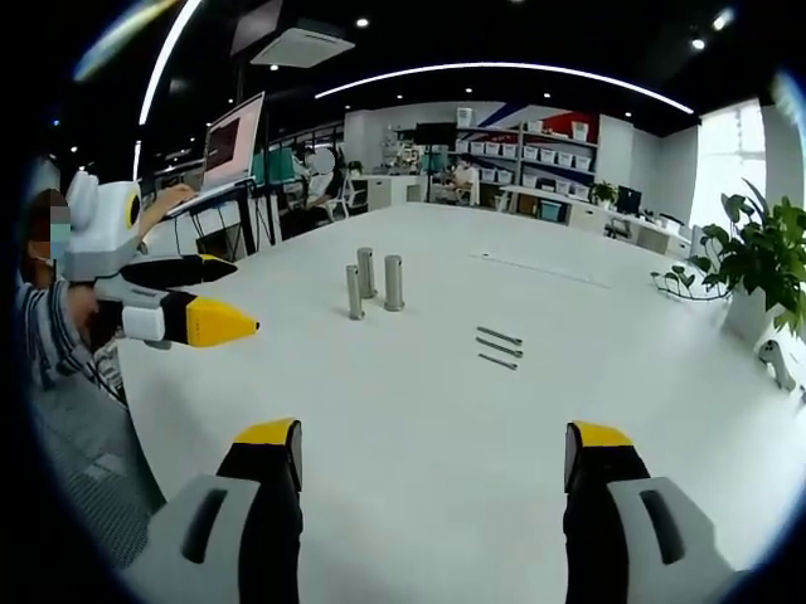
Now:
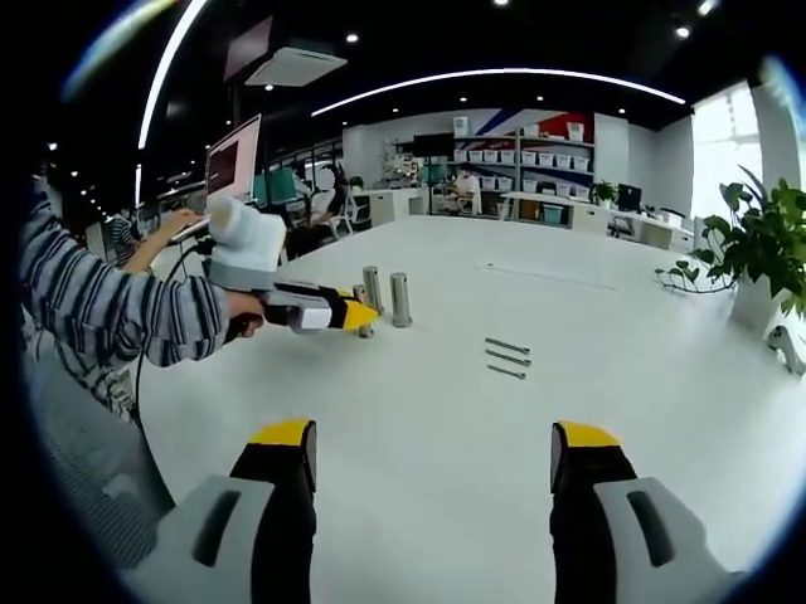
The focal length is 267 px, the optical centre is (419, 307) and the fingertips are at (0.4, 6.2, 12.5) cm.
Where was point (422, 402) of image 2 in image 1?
[411, 387]
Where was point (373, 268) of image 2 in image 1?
[368, 250]
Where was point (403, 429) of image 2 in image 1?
[391, 414]
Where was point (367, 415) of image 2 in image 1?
[354, 399]
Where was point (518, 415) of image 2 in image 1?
[509, 407]
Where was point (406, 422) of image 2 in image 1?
[394, 407]
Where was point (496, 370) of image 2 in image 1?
[487, 359]
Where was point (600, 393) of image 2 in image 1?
[591, 389]
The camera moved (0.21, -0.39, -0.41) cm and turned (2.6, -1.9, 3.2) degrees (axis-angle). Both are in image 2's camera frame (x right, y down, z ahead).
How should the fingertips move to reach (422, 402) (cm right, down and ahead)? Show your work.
Match in image 1: (411, 387)
Lens distortion: small
With the camera's turn undone = (411, 387) rotated by (-2.6, 1.9, -3.2) degrees = (425, 400)
Disparity in x = 425 − 422 = 3 px, too small to triangulate
Depth ≈ 21.7 cm
Right of the camera ≈ 0.3 cm
Down from the camera ≈ 8.1 cm
From the fingertips = (right, down, depth) − fingertips = (0.3, 8.1, 21.7) − (0.4, 6.2, 12.5) = (-0.1, 1.9, 9.2) cm
If I closed now, would that point be between the fingertips? no
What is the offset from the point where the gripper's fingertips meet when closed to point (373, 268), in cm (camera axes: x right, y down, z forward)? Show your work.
Match in image 1: (368, 250)
Lens distortion: small
With the camera's turn undone = (368, 250) rotated by (-2.6, 1.9, -3.2) degrees = (375, 265)
Disparity in y = 265 − 268 = -3 px, too small to triangulate
Depth ≈ 33.4 cm
Right of the camera = (x − centre x) × depth / focal length = (373 − 419) × 33.4 / 267 = -5.8 cm
Down from the camera = (y − centre y) × depth / focal length = (268 − 307) × 33.4 / 267 = -4.9 cm
From the fingertips = (right, down, depth) − fingertips = (-5.8, -4.9, 33.4) − (0.4, 6.2, 12.5) = (-6.2, -11.1, 20.9) cm
If I closed now, would that point be between the fingertips? no
